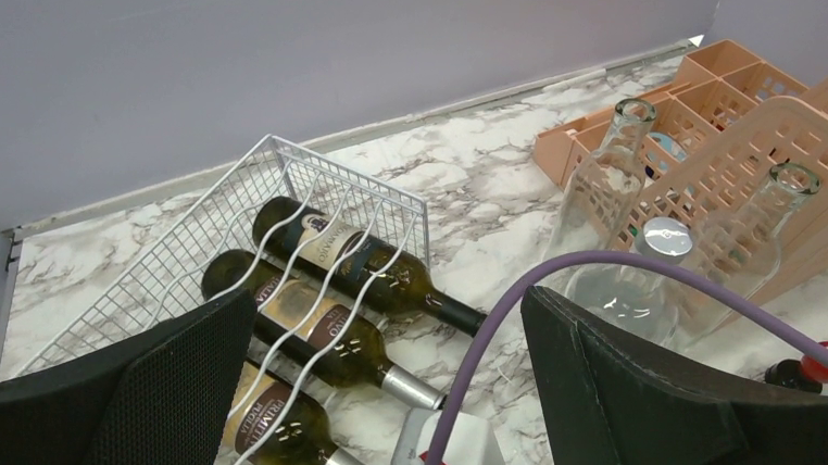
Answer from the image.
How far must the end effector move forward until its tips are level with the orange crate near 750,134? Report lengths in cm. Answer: 21.3 cm.
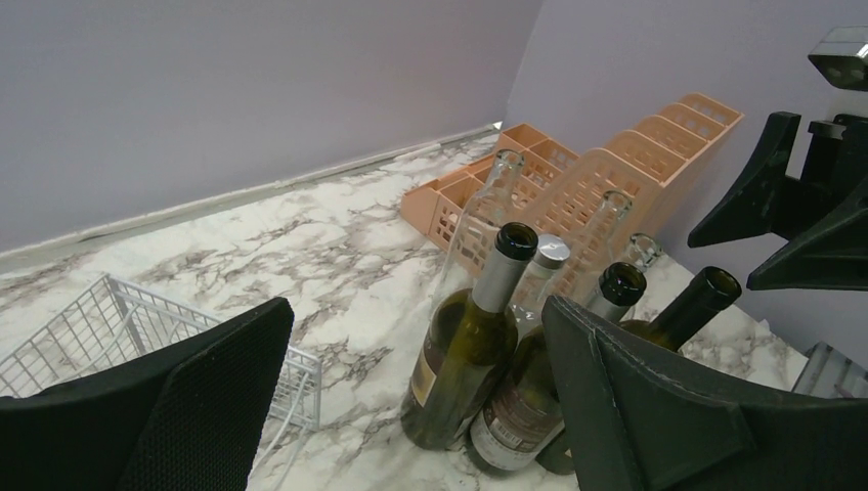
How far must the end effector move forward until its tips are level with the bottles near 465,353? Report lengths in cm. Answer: 8.0 cm.
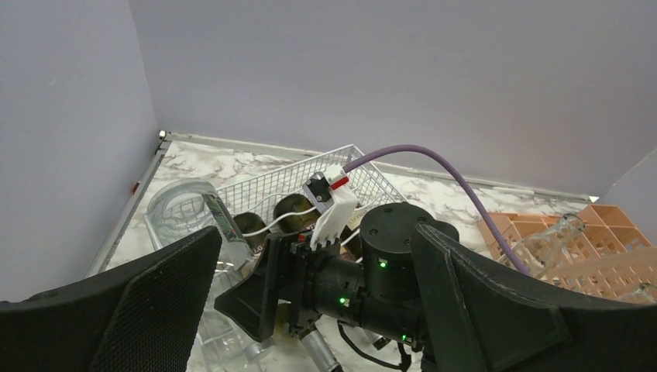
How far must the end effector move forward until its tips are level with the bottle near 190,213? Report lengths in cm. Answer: 17.6 cm.
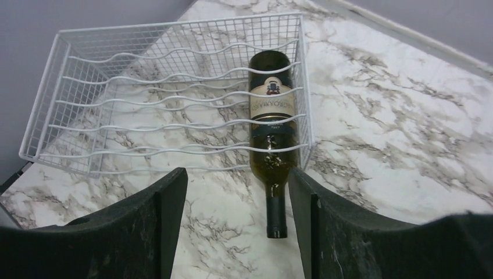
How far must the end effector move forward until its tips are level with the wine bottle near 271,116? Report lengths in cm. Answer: 18.7 cm.
